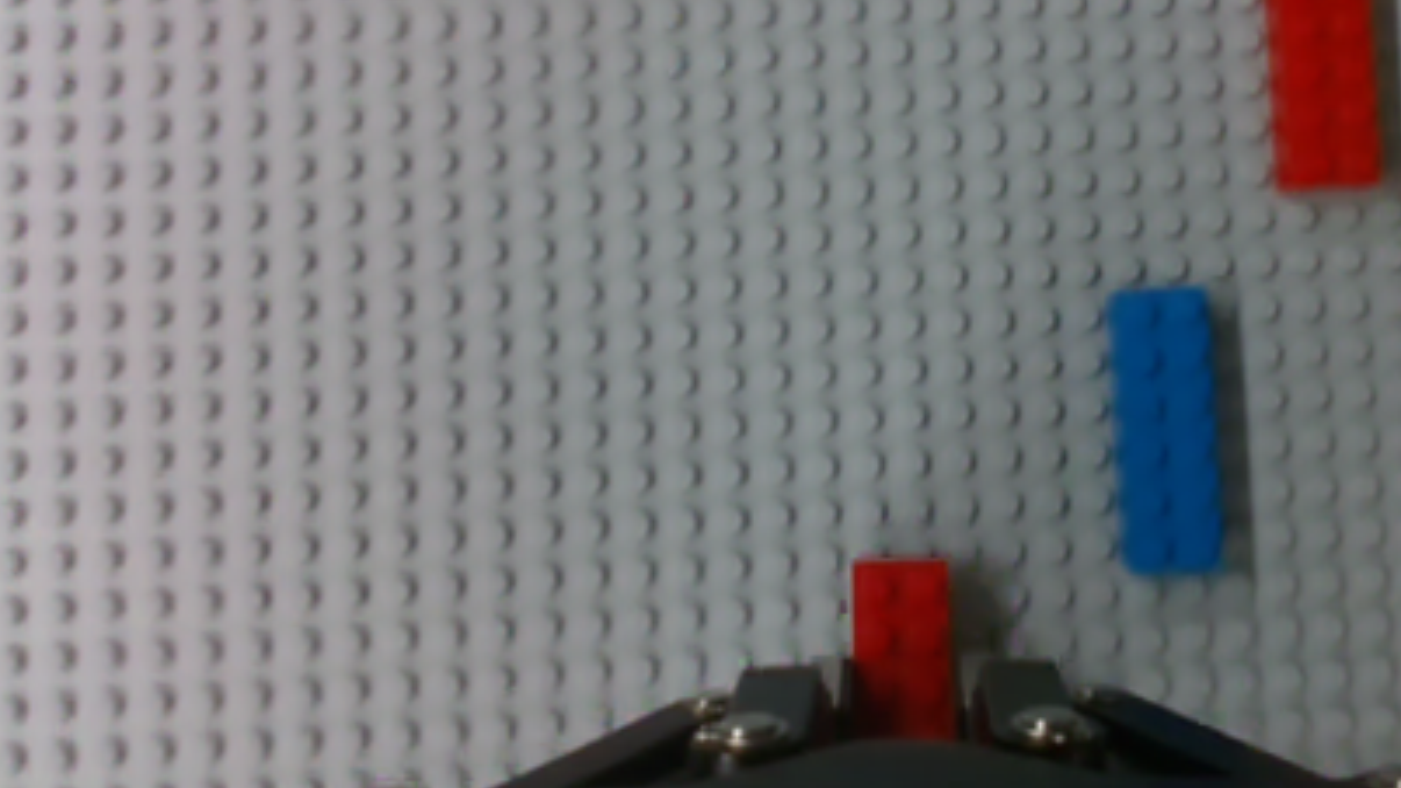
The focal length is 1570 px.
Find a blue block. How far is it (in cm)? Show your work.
Location: (1155, 319)
Endpoints: (1158, 289), (1174, 575)
Apparent span = √((1174 - 1158)² + (575 - 289)²) = 286 px
Real span ≈ 4.8 cm
Depth = focal length × real span / apparent span = 1570 × 4.8 / 286 = 26.3 cm
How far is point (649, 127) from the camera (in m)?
0.274
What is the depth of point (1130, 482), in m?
0.265
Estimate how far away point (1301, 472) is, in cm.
27.6
